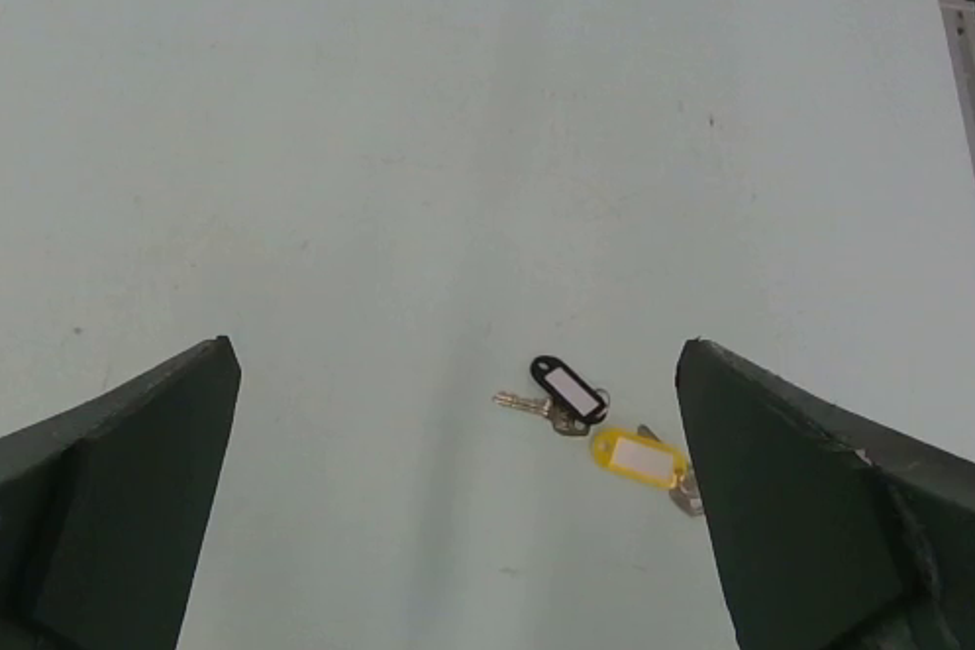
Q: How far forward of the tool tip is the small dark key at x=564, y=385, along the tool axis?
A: 13.2 cm
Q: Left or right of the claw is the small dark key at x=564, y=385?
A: right
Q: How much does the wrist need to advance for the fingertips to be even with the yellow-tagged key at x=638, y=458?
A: 9.3 cm
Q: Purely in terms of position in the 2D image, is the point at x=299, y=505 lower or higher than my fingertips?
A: lower
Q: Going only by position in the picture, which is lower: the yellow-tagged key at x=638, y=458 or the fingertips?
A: the yellow-tagged key at x=638, y=458
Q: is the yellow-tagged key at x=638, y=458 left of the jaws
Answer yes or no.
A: no
